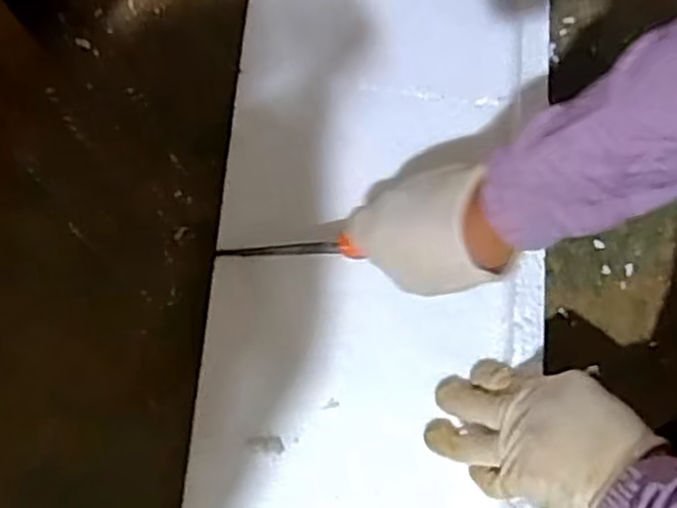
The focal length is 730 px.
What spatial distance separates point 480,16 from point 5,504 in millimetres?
486

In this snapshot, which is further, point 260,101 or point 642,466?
point 260,101

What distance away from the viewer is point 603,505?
0.382 m

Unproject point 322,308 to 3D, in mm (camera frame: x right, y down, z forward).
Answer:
(-10, 38, 505)

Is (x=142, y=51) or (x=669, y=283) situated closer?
(x=669, y=283)

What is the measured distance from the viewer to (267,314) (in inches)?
19.83

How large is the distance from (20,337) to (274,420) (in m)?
0.193

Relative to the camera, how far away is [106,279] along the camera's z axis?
0.546 m

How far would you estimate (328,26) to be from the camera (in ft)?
1.825

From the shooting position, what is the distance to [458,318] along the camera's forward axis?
49.7 centimetres

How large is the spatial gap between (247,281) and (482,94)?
22.1 centimetres

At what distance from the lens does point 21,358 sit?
522 mm

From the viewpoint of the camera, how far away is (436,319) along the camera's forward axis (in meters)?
0.499

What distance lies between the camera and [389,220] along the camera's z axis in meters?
0.415

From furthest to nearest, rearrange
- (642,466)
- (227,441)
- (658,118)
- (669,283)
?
1. (669,283)
2. (227,441)
3. (642,466)
4. (658,118)

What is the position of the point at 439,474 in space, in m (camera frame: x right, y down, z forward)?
(0.068, 0.146, 0.475)

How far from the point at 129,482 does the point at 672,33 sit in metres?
0.432

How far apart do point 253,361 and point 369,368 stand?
79 millimetres

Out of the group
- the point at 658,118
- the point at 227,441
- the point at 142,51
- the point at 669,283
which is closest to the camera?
the point at 658,118

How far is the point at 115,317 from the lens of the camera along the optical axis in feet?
1.760

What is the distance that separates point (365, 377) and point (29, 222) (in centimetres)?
27.5

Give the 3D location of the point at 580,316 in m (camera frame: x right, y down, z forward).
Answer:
(0.177, 0.046, 0.523)
